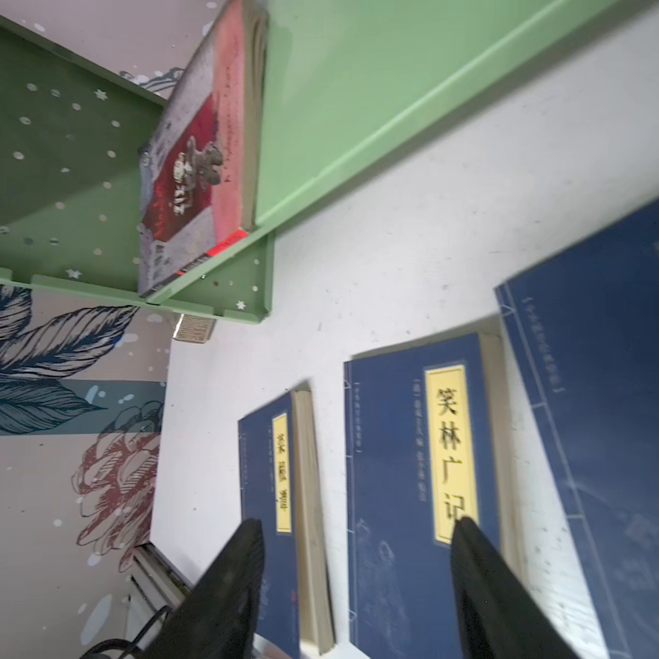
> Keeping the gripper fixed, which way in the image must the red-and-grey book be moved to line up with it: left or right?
right
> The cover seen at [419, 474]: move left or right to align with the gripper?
left
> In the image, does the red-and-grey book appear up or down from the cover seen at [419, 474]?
up
